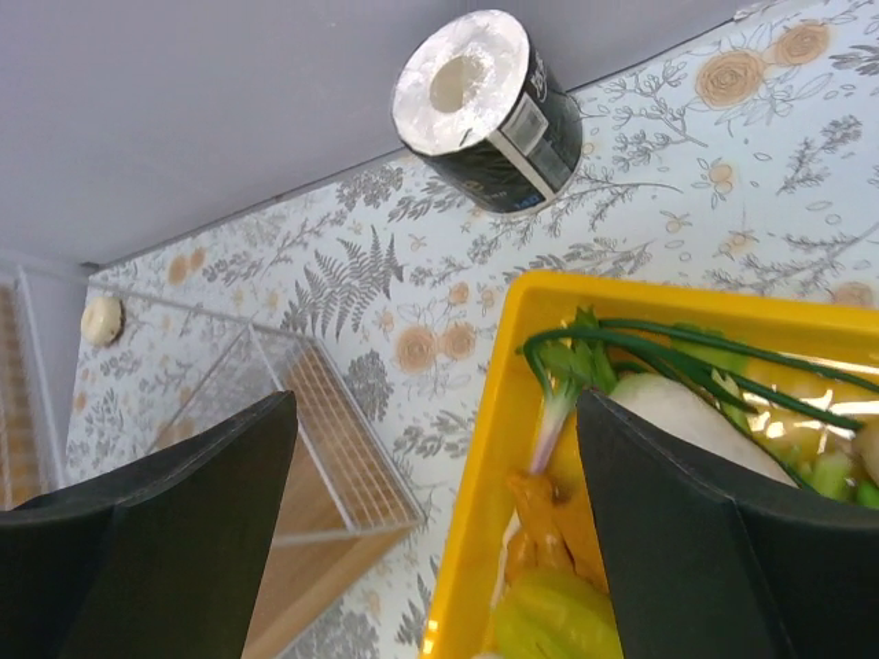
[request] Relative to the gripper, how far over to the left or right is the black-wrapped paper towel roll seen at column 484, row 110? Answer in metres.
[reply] Maybe 0.027 m right.
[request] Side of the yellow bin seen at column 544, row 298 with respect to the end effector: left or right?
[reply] I'm going with right.
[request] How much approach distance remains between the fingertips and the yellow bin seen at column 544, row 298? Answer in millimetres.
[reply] About 148 mm along the axis.
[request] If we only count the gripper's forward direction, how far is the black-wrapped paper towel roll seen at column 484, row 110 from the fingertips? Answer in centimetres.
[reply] About 22.9 cm along the axis.
